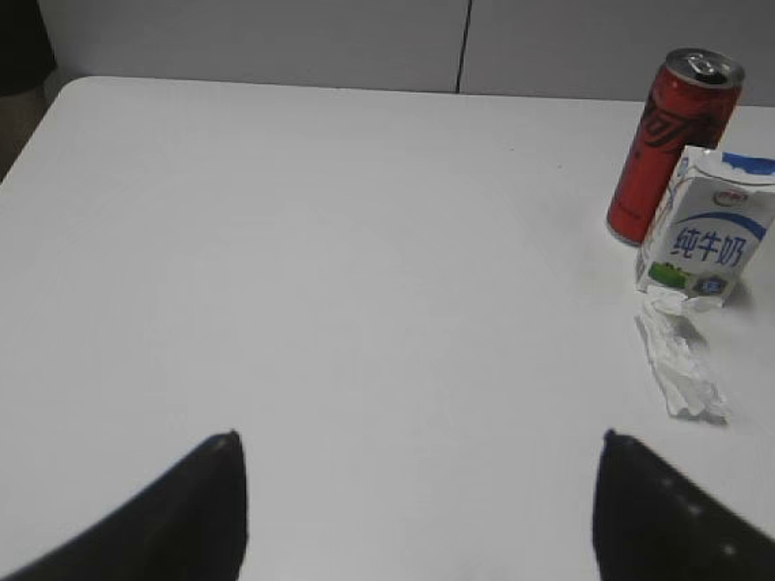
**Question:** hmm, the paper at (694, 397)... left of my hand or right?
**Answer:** right

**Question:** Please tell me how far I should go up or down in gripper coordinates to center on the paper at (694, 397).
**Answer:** down 13.2 cm

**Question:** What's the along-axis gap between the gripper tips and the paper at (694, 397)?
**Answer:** 27.1 cm

